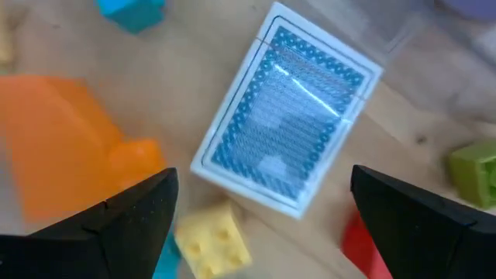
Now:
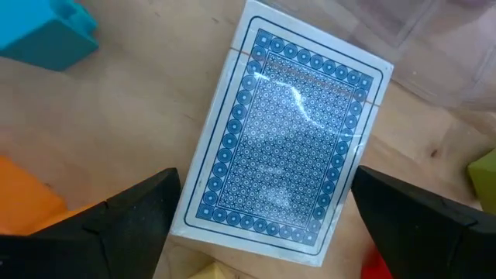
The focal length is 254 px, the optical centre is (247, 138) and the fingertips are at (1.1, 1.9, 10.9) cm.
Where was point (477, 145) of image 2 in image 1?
[459, 137]
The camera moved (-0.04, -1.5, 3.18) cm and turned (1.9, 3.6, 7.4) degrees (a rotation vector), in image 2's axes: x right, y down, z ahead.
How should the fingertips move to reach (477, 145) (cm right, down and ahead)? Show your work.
In image 1: (459, 137)
Lens distortion: small
Corrected for the turn = (459, 137) rotated by (-1.9, -3.6, -7.4) degrees = (432, 120)
Parallax in x = 432 - 477 = -45 px
Pixels from centre = 432 - 247 = 185 px
Depth = (focal length · move right - pixels from centre · move ahead) / parallax = (254 · (-0.04) - 185 · 3.18) / (-45) = (-10.16 - 588.3) / (-45) = -598.46 / (-45) = 13.3 cm
Right of the camera ≈ 12.2 cm
Down from the camera ≈ 0.4 cm
From the fingertips = (right, down, depth) - fingertips = (12.2, 0.4, 13.3) - (1.1, 1.9, 10.9) = (11.1, -1.5, 2.4) cm
If I closed now, would that point be between the fingertips? no
